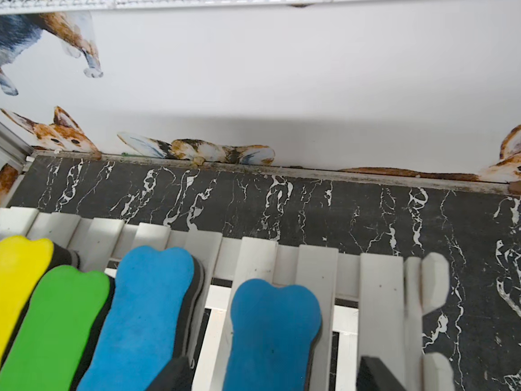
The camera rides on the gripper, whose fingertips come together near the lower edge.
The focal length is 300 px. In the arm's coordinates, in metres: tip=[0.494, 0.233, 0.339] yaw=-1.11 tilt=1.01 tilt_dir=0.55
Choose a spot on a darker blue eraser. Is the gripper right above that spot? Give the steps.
Darker blue eraser: pixel (267, 361)
Spot straight below the gripper: (297, 379)
Gap right in the image ≈ -0.012 m
Gap up in the image ≈ 0.006 m
Image right, in the arm's axes = (cos(yaw), sin(yaw)) = (cos(-1.11), sin(-1.11)) = (0.445, -0.896)
Image up, in the arm's axes = (-sin(yaw), cos(yaw)) = (0.896, 0.445)
Move = gap right * image right + gap up * image up = -0.012 * (0.445, -0.896) + 0.006 * (0.896, 0.445) = (0.000, 0.013) m
Goal = tip + move = (0.494, 0.233) + (0.000, 0.013) = (0.494, 0.246) m
Distance to move = sqrt(0.000^2 + 0.013^2) = 0.013 m
Lined up (within 0.02 m)? 0.013 < 0.02, so yes
